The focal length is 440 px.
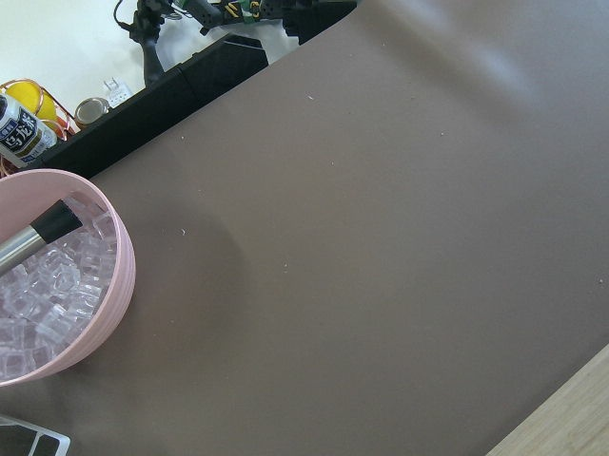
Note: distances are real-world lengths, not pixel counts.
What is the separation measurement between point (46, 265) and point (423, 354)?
1.182 ft

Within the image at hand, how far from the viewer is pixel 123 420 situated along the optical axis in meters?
0.42

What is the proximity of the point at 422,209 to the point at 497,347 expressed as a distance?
0.494 ft

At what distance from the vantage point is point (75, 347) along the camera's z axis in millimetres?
355

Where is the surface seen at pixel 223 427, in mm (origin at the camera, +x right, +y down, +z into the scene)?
(-75, 181, 404)

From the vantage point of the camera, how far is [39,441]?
0.41 metres

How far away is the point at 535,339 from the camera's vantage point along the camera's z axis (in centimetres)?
39.8

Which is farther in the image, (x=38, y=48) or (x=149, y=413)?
(x=38, y=48)

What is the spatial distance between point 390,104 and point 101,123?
0.33m

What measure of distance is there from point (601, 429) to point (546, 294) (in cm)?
11.7

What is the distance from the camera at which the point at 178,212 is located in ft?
1.63

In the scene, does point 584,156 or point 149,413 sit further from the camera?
point 584,156

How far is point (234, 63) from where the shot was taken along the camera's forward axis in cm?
54.3

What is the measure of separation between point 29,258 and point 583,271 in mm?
522

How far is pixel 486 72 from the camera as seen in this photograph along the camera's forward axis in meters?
0.52

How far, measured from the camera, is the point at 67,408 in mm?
430

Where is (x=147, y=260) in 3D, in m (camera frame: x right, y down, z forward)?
(-0.170, 0.033, 0.480)

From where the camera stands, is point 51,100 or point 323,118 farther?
point 51,100

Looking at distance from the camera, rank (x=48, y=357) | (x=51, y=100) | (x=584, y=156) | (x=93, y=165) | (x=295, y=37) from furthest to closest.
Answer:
1. (x=295, y=37)
2. (x=51, y=100)
3. (x=93, y=165)
4. (x=584, y=156)
5. (x=48, y=357)

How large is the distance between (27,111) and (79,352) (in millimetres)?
301

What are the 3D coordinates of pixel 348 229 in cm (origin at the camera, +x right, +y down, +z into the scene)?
(4.6, -0.1, 46.3)

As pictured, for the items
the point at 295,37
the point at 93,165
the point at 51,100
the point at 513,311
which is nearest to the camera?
the point at 513,311

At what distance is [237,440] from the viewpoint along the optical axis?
398mm
